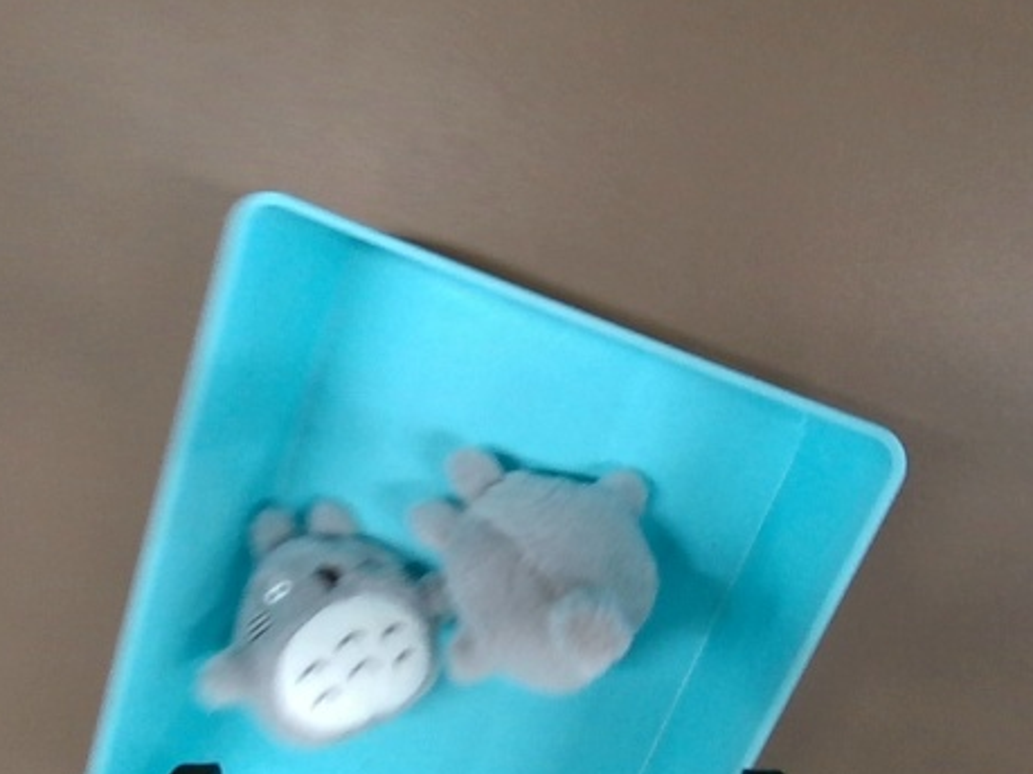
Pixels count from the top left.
gripper opening for the Totoro plush at [320, 649]: 8.8 cm.
distance camera to the grey plush at [543, 583]: 35.0 cm.
the Totoro plush at [320, 649] camera distance: 36.7 cm.
